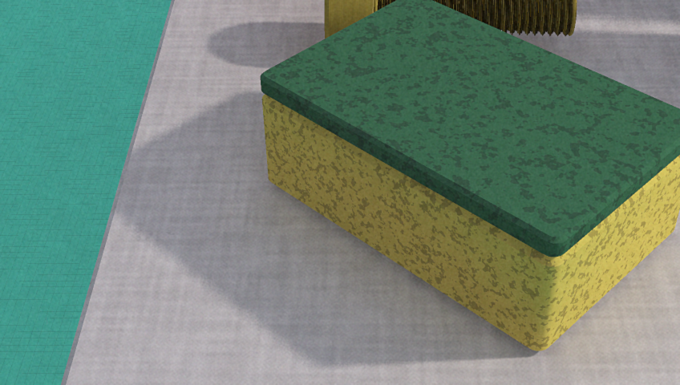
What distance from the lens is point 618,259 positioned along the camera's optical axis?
0.250m

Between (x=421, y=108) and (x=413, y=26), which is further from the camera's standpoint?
(x=413, y=26)

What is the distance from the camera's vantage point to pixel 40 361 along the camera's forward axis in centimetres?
132.6

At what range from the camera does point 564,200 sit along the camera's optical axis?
228 millimetres

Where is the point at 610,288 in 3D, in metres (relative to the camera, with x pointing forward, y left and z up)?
(0.255, -0.069, -0.024)

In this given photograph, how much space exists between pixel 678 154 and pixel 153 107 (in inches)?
6.49

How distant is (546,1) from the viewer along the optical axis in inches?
13.06

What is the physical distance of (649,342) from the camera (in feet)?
0.803

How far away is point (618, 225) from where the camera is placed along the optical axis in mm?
239

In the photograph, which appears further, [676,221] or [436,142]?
[676,221]

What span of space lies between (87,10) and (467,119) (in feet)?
6.246

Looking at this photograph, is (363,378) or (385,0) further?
(385,0)

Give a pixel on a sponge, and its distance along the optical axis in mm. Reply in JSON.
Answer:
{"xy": [476, 162], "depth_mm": 239}

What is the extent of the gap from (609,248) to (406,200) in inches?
1.97

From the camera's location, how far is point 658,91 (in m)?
0.327

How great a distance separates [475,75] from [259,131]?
7.8 centimetres

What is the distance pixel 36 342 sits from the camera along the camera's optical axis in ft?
4.438

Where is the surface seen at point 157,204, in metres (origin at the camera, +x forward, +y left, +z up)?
(0.288, 0.052, -0.003)
